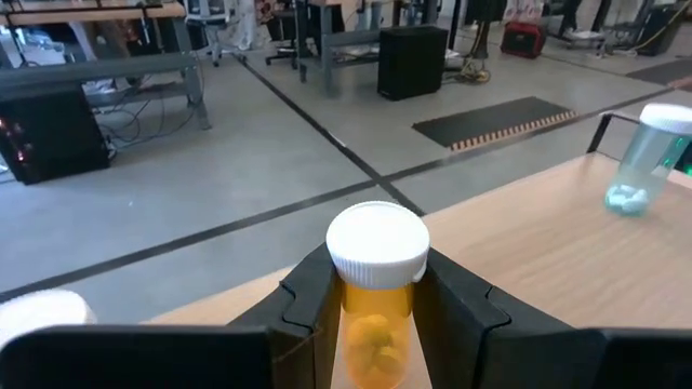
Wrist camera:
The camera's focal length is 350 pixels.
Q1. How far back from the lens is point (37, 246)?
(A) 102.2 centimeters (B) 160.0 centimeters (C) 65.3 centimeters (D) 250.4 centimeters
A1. B

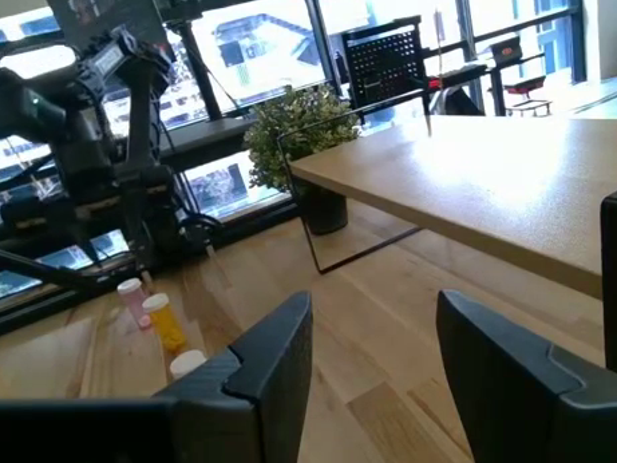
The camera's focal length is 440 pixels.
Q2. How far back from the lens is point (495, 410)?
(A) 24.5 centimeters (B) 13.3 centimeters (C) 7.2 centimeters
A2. C

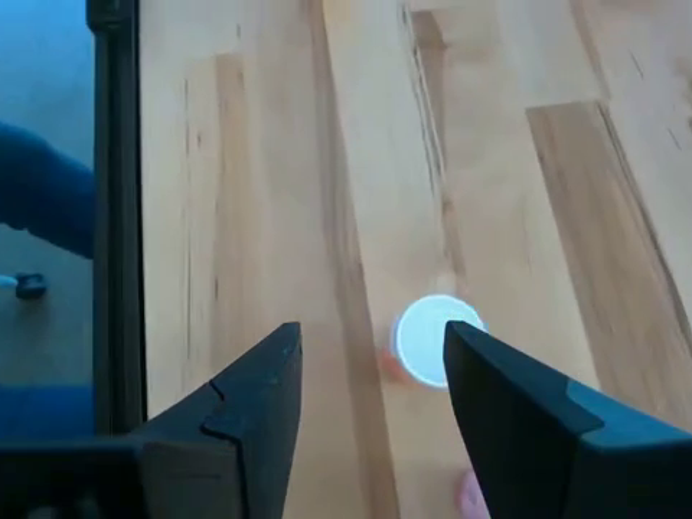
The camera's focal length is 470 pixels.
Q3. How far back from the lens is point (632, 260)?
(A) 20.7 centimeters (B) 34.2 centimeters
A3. A

